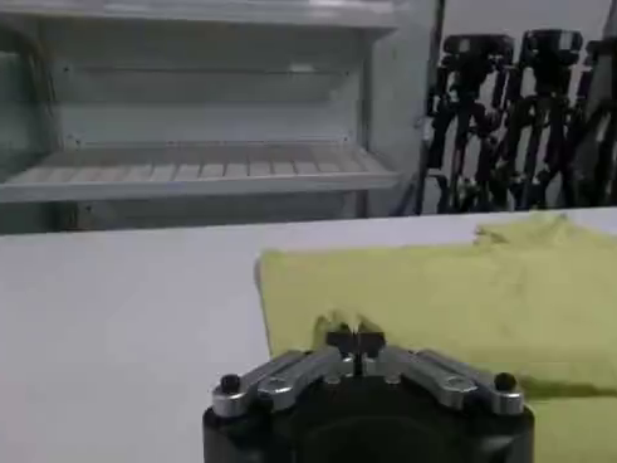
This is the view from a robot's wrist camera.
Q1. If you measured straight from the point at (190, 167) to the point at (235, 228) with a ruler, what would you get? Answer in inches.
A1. 22.4 inches

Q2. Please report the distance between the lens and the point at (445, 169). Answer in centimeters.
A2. 121.6 centimeters

